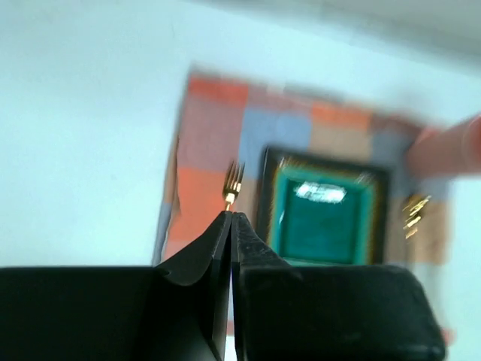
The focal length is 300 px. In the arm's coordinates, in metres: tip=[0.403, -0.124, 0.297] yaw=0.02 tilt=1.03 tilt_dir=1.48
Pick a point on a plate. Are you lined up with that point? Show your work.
Plate: at (323, 207)
Going straight down, the gripper lands at: (203, 221)
Error right in the image ≈ 0.182 m
Error up in the image ≈ 0.020 m
Image right, in the arm's axes = (cos(yaw), sin(yaw)) = (cos(0.02), sin(0.02)) = (1.000, 0.020)
Image up, in the arm's axes = (-sin(yaw), cos(yaw)) = (-0.020, 1.000)
Move = error right * image right + error up * image up = 0.182 * (1.000, 0.020) + 0.020 * (-0.020, 1.000) = (0.182, 0.024) m
Goal = tip + move = (0.403, -0.124) + (0.182, 0.024) = (0.585, -0.100) m
Distance to move = sqrt(0.182^2 + 0.024^2) = 0.184 m
Lined up (within 0.02 m)? 0.184 >= 0.02, so no
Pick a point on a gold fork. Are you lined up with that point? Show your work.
Gold fork: at (234, 174)
Going straight down, the gripper lands at: (203, 221)
Error right in the image ≈ 0.045 m
Error up in the image ≈ 0.066 m
Image right, in the arm's axes = (cos(yaw), sin(yaw)) = (cos(0.02), sin(0.02)) = (1.000, 0.020)
Image up, in the arm's axes = (-sin(yaw), cos(yaw)) = (-0.020, 1.000)
Move = error right * image right + error up * image up = 0.045 * (1.000, 0.020) + 0.066 * (-0.020, 1.000) = (0.044, 0.067) m
Goal = tip + move = (0.403, -0.124) + (0.044, 0.067) = (0.447, -0.057) m
Distance to move = sqrt(0.044^2 + 0.067^2) = 0.080 m
Lined up (within 0.02 m)? 0.080 >= 0.02, so no
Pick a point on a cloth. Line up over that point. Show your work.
Cloth: at (231, 116)
Going straight down, the gripper lands at: (203, 221)
Error right in the image ≈ 0.039 m
Error up in the image ≈ 0.151 m
Image right, in the arm's axes = (cos(yaw), sin(yaw)) = (cos(0.02), sin(0.02)) = (1.000, 0.020)
Image up, in the arm's axes = (-sin(yaw), cos(yaw)) = (-0.020, 1.000)
Move = error right * image right + error up * image up = 0.039 * (1.000, 0.020) + 0.151 * (-0.020, 1.000) = (0.036, 0.152) m
Goal = tip + move = (0.403, -0.124) + (0.036, 0.152) = (0.439, 0.028) m
Distance to move = sqrt(0.036^2 + 0.152^2) = 0.156 m
Lined up already (within 0.02 m)? 0.156 >= 0.02, so no
